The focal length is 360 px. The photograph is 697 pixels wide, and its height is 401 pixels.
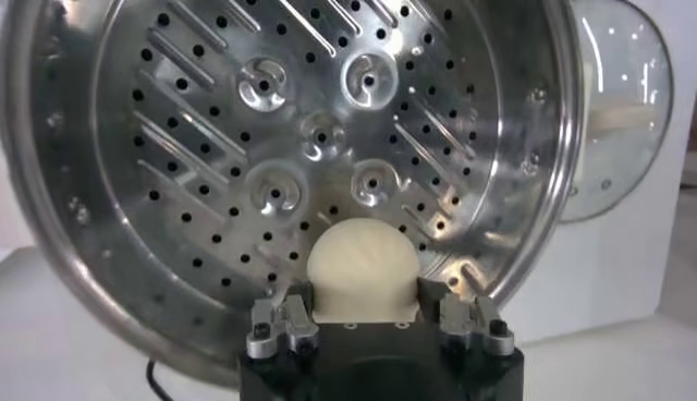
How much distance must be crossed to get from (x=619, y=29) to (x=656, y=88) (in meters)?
0.101

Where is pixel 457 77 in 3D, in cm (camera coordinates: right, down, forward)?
(8.0, -9.6, 26.7)

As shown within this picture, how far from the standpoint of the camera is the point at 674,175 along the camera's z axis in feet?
1.736

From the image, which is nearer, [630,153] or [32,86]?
[32,86]

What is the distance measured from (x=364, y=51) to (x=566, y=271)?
0.465m

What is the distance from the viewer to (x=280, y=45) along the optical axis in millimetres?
232

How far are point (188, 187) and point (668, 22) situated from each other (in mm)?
607

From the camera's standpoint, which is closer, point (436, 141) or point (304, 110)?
point (304, 110)

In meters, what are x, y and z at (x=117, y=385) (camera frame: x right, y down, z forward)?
(-0.271, 0.206, 0.411)

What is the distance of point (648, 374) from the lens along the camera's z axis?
47.4cm

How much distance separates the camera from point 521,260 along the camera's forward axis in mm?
236

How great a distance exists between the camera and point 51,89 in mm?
176

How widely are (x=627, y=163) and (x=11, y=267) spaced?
745 mm

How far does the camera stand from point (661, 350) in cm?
51.5

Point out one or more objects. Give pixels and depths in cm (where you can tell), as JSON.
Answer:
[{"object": "perforated tray", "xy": [295, 153], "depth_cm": 25.1}, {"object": "bun", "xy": [361, 269]}]

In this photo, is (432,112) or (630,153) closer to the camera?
(432,112)

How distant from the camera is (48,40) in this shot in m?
0.167

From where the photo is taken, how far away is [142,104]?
0.221 meters
